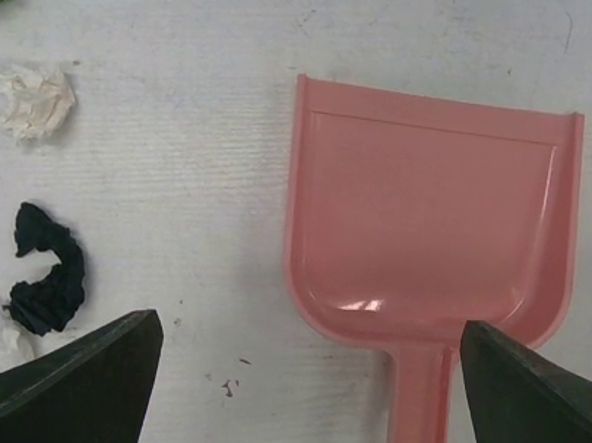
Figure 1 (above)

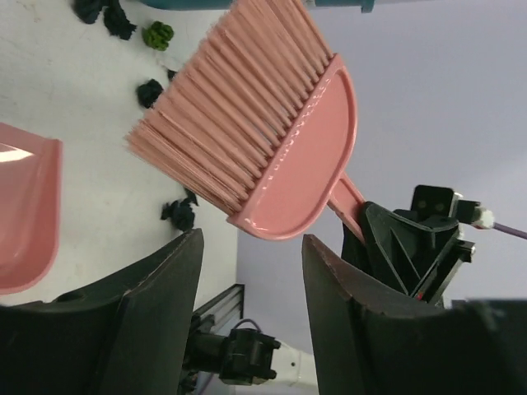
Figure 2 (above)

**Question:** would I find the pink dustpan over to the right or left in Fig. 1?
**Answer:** right

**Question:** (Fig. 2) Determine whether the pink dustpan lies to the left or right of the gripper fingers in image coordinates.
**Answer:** left

